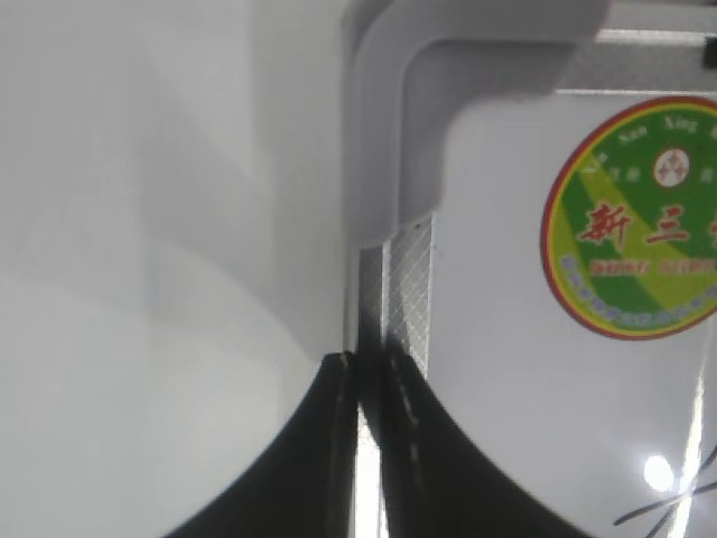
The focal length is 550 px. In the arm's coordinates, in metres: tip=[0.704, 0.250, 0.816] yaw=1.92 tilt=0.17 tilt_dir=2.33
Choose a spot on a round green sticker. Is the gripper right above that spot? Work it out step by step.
Round green sticker: pixel (629, 241)
Spot straight below the gripper: (364, 391)
Error right in the image ≈ 0.059 m
Error up in the image ≈ 0.035 m
Image right, in the arm's axes = (cos(yaw), sin(yaw)) = (cos(1.92), sin(1.92)) = (-0.342, 0.940)
Image up, in the arm's axes = (-sin(yaw), cos(yaw)) = (-0.940, -0.342)
Move = error right × image right + error up × image up = 0.059 × (-0.342, 0.940) + 0.035 × (-0.940, -0.342) = (-0.053, 0.043) m
Goal = tip + move = (0.704, 0.250) + (-0.053, 0.043) = (0.651, 0.293) m
Length of the move = √((-0.053)² + 0.043²) = 0.068 m
Lined up (within 0.02 m)? 0.068 ≥ 0.02, so no
